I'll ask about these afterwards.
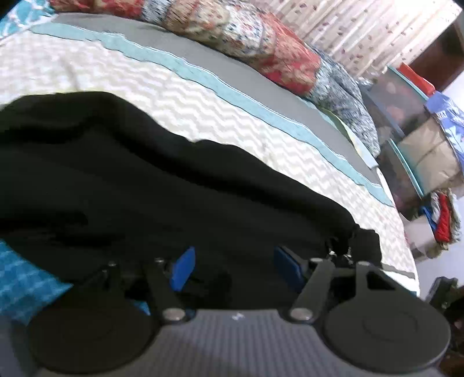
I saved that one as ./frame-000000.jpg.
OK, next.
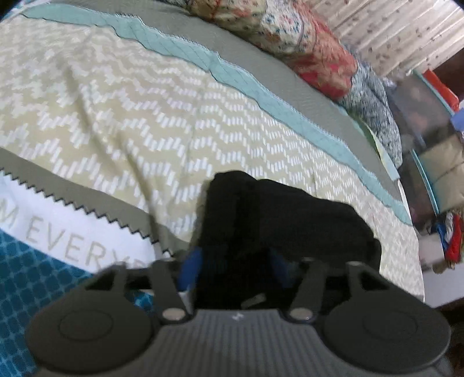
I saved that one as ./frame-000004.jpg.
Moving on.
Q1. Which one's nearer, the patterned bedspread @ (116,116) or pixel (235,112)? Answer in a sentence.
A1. Weighing the patterned bedspread @ (116,116) against pixel (235,112) for camera distance, the nearer is the patterned bedspread @ (116,116).

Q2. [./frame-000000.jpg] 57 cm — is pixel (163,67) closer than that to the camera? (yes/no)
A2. Yes

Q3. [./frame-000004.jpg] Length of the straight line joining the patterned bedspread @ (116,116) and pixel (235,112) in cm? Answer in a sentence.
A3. The direct distance between the patterned bedspread @ (116,116) and pixel (235,112) works out to 16.9 cm.

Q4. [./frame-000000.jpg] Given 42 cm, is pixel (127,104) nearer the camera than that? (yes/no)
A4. Yes

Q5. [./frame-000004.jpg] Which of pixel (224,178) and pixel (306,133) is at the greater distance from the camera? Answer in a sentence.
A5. Between pixel (224,178) and pixel (306,133), the one lying at greater depth is pixel (306,133).

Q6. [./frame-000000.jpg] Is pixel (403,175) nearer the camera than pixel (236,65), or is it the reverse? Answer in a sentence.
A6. Of pixel (403,175) and pixel (236,65), the shallower in depth is pixel (236,65).

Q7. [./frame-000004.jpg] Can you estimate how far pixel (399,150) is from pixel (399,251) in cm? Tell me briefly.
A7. The 3D distance between pixel (399,251) and pixel (399,150) comes to 54.3 cm.

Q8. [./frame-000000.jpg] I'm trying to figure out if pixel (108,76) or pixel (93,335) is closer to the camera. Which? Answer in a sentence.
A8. Checking pixel (108,76) against pixel (93,335), the one with less depth is pixel (93,335).

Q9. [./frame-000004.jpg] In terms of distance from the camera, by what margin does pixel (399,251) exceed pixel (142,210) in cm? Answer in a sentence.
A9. Compared with pixel (142,210), pixel (399,251) is farther from the lens by 29.9 cm.

